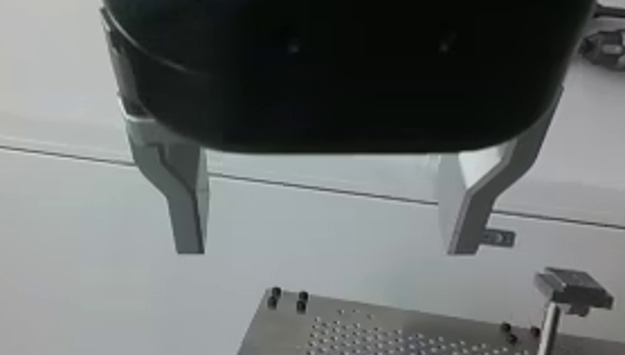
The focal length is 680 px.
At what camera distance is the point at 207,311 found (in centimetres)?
124.8

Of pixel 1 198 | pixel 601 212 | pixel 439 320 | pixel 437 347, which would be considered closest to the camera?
pixel 437 347

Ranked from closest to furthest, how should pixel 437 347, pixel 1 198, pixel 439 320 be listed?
pixel 437 347
pixel 439 320
pixel 1 198

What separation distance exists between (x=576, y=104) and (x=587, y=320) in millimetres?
453

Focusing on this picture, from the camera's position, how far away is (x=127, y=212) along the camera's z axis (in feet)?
4.03

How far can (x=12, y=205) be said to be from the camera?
1.25 metres

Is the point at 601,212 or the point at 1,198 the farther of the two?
the point at 1,198

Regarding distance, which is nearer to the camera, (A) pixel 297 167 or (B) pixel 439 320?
(B) pixel 439 320

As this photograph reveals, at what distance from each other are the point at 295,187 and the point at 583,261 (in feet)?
1.61

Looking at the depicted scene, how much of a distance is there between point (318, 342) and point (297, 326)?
36mm

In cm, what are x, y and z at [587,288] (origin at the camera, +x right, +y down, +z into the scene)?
(20.1, 8.2, 51.2)

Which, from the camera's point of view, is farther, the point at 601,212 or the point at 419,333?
the point at 601,212

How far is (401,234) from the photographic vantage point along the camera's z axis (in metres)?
1.18

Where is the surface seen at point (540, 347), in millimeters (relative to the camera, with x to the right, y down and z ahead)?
(187, 140, 569)

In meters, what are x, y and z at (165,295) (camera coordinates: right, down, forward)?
(-0.274, 0.220, 1.251)

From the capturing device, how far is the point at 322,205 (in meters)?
1.19

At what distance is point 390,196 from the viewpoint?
3.840ft

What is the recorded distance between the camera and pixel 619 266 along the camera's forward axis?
114.8 cm

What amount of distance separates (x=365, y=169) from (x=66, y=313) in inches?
24.93

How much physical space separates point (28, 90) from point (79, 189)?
40.0cm

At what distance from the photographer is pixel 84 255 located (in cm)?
125.4

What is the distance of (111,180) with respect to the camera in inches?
48.03

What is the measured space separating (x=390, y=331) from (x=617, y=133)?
0.92 meters
